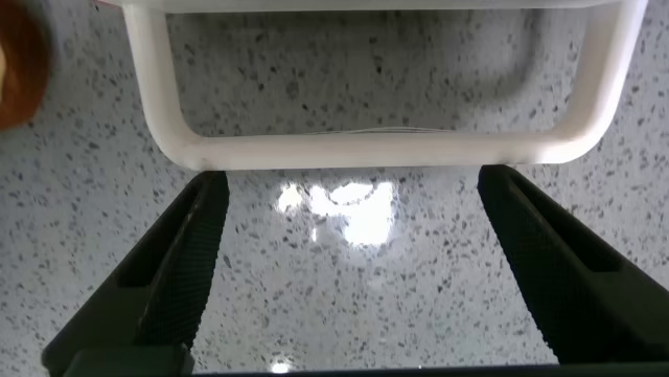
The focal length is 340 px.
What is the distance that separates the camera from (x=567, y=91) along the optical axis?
14.5 centimetres

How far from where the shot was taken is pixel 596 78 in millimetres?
104

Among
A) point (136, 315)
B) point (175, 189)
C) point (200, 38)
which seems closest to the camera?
point (136, 315)

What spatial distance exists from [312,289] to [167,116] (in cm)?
11.1

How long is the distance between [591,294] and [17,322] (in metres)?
0.25

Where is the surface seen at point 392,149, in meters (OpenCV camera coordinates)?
(0.021, -0.012, 0.109)

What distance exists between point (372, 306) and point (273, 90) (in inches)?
4.80

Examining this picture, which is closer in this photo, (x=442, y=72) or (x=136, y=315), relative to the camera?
(x=136, y=315)

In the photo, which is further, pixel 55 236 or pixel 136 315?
pixel 55 236

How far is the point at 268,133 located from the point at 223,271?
76 mm

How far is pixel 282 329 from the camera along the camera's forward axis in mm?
186

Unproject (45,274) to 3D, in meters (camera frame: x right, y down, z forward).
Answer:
(-0.144, 0.044, 0.170)

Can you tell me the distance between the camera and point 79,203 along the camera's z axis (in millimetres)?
157

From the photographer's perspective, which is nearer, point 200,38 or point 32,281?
point 200,38

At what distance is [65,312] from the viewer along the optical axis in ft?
0.58

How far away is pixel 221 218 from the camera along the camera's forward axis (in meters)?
0.11

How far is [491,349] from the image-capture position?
0.20m

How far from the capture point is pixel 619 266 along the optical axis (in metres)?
0.07

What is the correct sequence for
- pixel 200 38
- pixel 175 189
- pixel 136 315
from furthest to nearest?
pixel 175 189 → pixel 200 38 → pixel 136 315

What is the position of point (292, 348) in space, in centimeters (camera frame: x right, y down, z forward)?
(-2.0, 9.1, 19.1)

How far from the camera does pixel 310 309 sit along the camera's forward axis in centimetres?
18.2

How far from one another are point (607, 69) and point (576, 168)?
0.07m

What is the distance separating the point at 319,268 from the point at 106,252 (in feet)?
0.35
